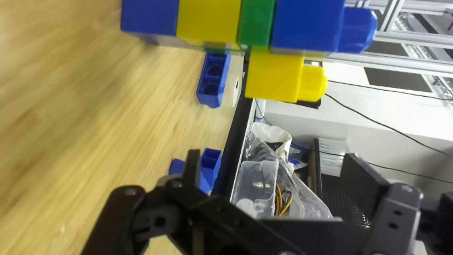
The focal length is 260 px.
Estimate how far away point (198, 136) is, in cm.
43.3
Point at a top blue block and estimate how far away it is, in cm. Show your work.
Position in the image: (150, 15)
Endpoints: (122, 13), (177, 18)
Span in the image = √((177 - 122)² + (18 - 13)²) = 55 px
True span ≈ 3.6 cm
Depth = focal length × true span / span in the image = 260 × 3.6 / 55 = 17.0 cm
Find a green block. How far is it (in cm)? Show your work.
Position in the image: (257, 13)
Endpoints: (239, 22), (272, 26)
Span in the image = √((272 - 239)² + (26 - 22)²) = 33 px
True span ≈ 2.0 cm
Depth = focal length × true span / span in the image = 260 × 2.0 / 33 = 15.8 cm
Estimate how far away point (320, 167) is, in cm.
176.7
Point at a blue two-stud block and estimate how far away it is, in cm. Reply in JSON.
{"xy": [216, 67], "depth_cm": 38.7}
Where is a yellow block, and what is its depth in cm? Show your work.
Position in the image: (208, 17)
Endpoints: (177, 21), (237, 24)
Span in the image = √((237 - 177)² + (24 - 21)²) = 60 px
True span ≈ 4.0 cm
Depth = focal length × true span / span in the image = 260 × 4.0 / 60 = 17.3 cm
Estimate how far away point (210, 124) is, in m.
0.516
